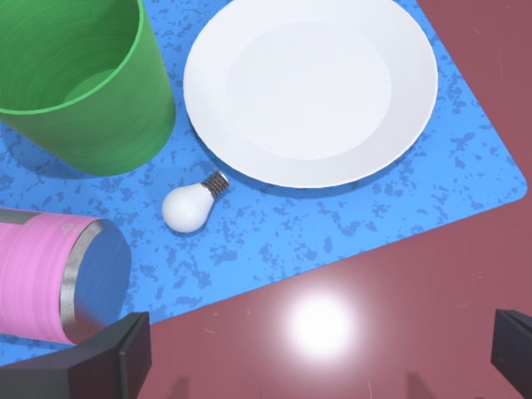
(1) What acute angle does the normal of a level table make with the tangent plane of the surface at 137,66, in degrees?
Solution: Around 2 deg.
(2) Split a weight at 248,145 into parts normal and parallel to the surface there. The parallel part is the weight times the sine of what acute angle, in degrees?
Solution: Around 29 deg.
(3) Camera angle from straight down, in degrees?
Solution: Around 22 deg.
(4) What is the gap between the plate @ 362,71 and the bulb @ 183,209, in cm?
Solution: Around 0.6 cm.
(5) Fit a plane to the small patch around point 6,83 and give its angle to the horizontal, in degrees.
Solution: Around 85 deg.
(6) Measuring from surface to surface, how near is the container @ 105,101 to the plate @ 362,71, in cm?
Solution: Around 0.8 cm.
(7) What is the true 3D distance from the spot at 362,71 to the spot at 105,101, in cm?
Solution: Around 17.2 cm.
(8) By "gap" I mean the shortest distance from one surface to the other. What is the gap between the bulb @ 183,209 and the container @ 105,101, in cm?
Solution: Around 3.5 cm.
